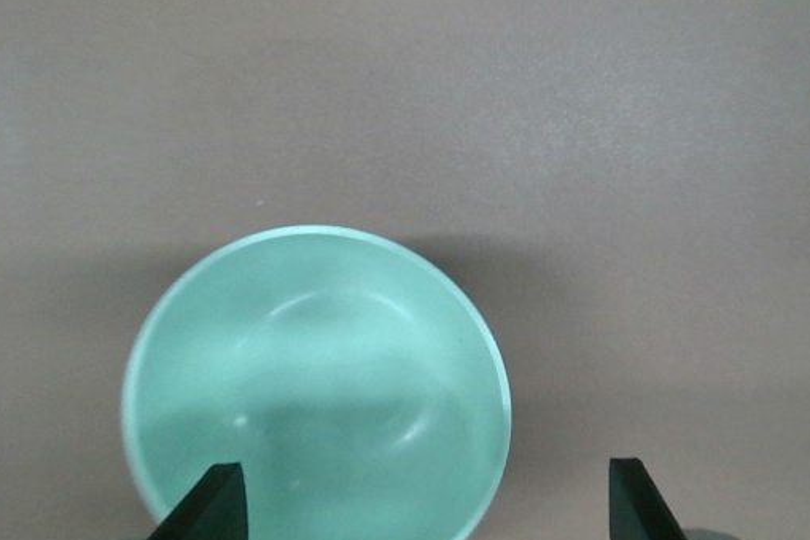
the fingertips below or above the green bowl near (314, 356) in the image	Below
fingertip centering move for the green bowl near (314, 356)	Left by 0.052 metres, up by 0.005 metres
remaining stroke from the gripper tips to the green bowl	0.091 metres
